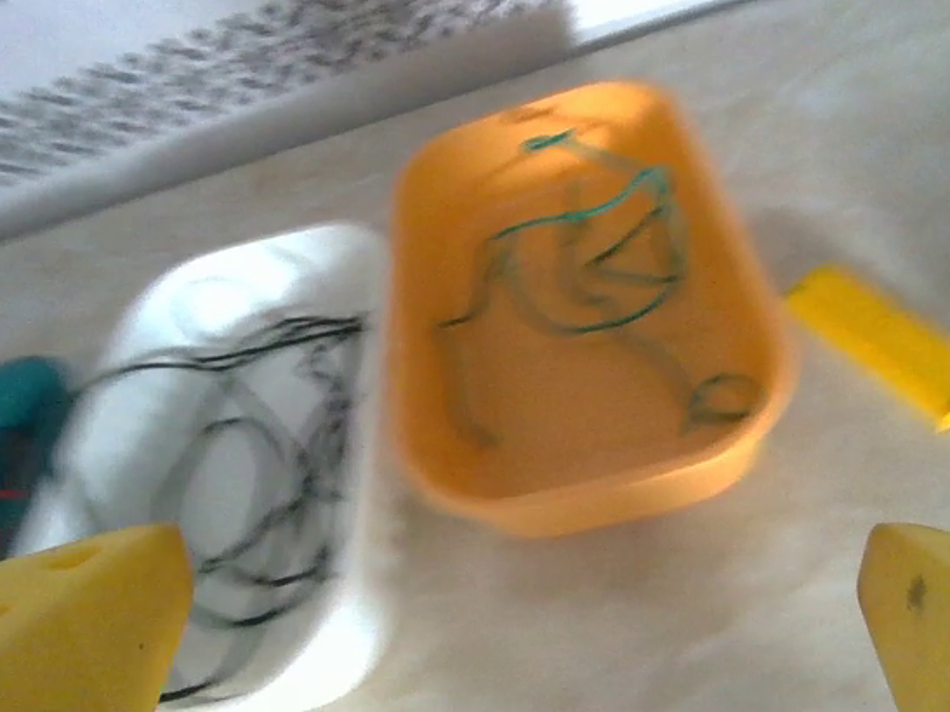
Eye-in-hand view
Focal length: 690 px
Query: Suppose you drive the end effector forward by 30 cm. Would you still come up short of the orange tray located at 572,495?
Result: No.
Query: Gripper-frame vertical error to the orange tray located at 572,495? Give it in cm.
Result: 10 cm down.
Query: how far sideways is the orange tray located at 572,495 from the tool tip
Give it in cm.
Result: 2 cm right.
